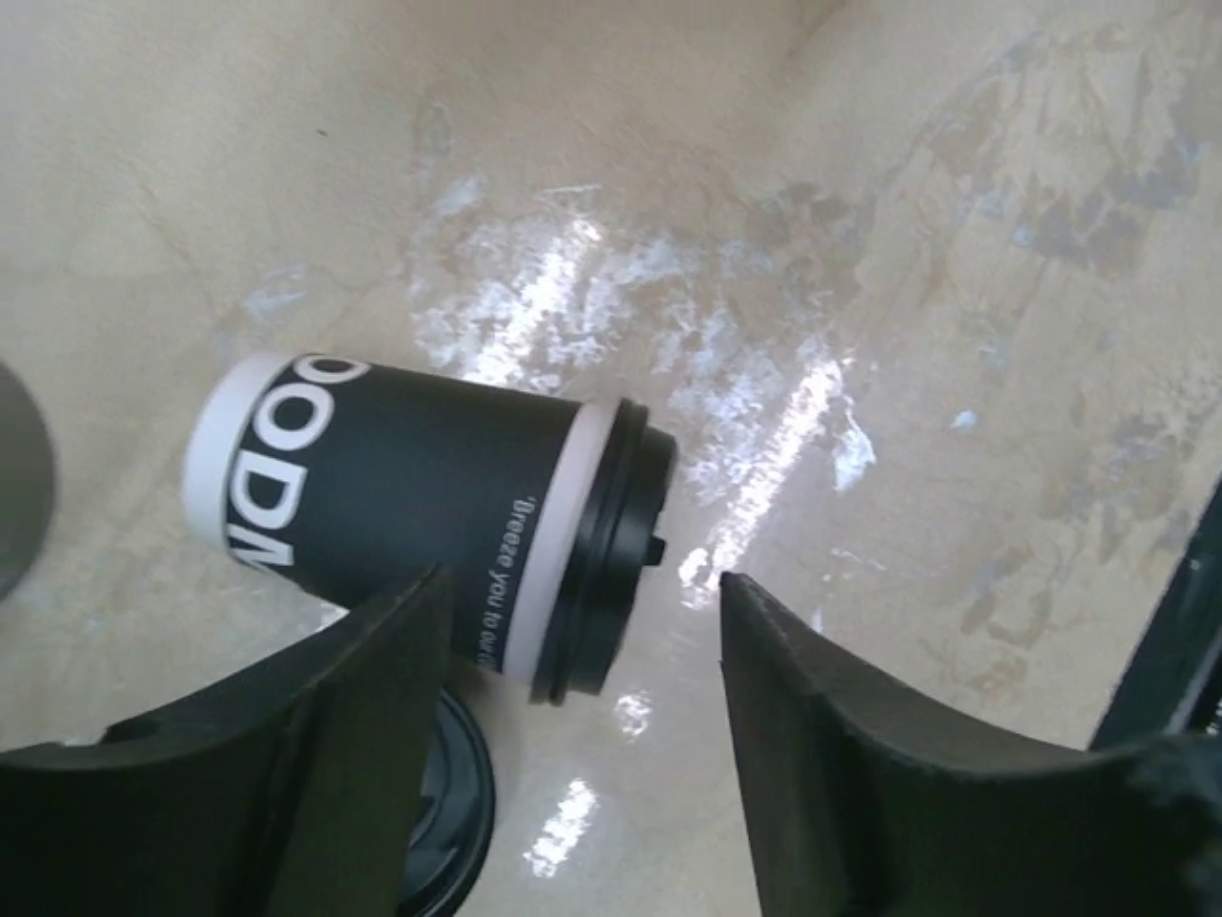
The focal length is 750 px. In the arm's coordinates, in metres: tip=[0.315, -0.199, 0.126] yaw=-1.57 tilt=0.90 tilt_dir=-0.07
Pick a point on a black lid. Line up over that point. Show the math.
Black lid: at (451, 835)
Spot straight below the gripper: (577, 574)
Gap right in the picture ≈ -0.038 m
Gap up in the picture ≈ -0.091 m
Picture right, in the arm's axes = (cos(yaw), sin(yaw)) = (cos(-1.57), sin(-1.57)) = (0.001, -1.000)
Picture up, in the arm's axes = (-sin(yaw), cos(yaw)) = (1.000, 0.001)
Move = gap right · picture right + gap up · picture up = -0.038 · (0.001, -1.000) + (-0.091) · (1.000, 0.001) = (-0.091, 0.038) m
New position = tip + move = (0.315, -0.199) + (-0.091, 0.038) = (0.224, -0.161) m
Length of the move = √((-0.091)² + 0.038²) = 0.099 m
Lined up before the move (within 0.02 m)? 0.099 ≥ 0.02, so no
